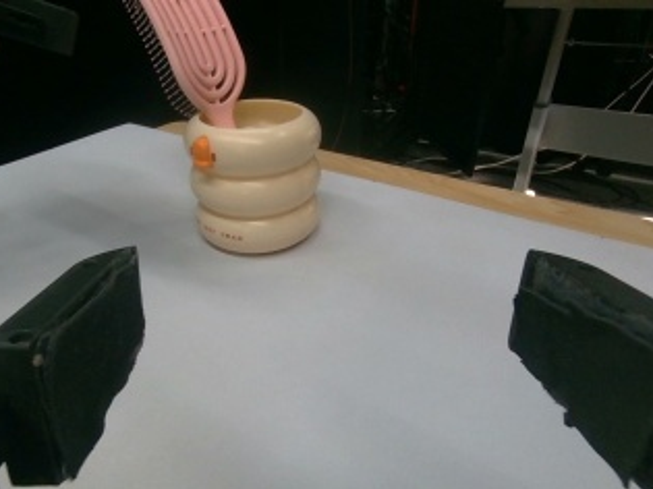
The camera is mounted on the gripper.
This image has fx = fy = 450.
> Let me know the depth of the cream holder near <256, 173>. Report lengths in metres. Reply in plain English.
The distance from the camera to the cream holder near <256, 173> is 0.310 m.
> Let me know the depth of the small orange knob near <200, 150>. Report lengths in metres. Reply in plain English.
The distance from the camera to the small orange knob near <200, 150> is 0.305 m.
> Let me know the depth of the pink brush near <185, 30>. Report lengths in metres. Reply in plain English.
The distance from the camera to the pink brush near <185, 30> is 0.319 m.
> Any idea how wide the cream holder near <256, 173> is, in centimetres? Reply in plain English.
Edge to edge, the cream holder near <256, 173> spans 9.4 cm.
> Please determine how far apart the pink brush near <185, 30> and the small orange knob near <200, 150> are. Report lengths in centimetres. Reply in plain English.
The distance of the pink brush near <185, 30> from the small orange knob near <200, 150> is about 9.0 cm.
